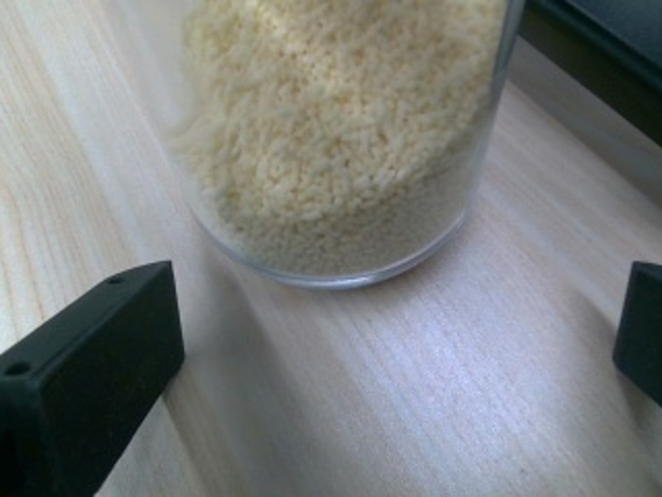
- how far away is the jar at (x=342, y=135) from the surface at (x=274, y=222)
Use cm. Use a full sentence.
- The distance separating the surface at (x=274, y=222) and the jar at (x=342, y=135) is roughly 2.6 cm.
- Could you figure out which of the surface at (x=406, y=464) and the surface at (x=131, y=369) is farther away? Use a full sentence.
- Between the surface at (x=406, y=464) and the surface at (x=131, y=369), the one lying at greater depth is the surface at (x=406, y=464).
- Quick check: how far is the surface at (x=131, y=369) from the surface at (x=406, y=464) (cm)? Use a full sentence.
- In the real scene, the surface at (x=131, y=369) and the surface at (x=406, y=464) are separated by 6.8 cm, point to point.
- What is the distance between the surface at (x=344, y=193) and the surface at (x=441, y=458), measured point to point (cm)? Use a full sentence.
- In the real scene, the surface at (x=344, y=193) and the surface at (x=441, y=458) are separated by 6.8 cm, point to point.
- From where this photo was taken, how far away is the surface at (x=412, y=332) (cm)? Tell me briefly.
- The depth of the surface at (x=412, y=332) is 12.2 cm.
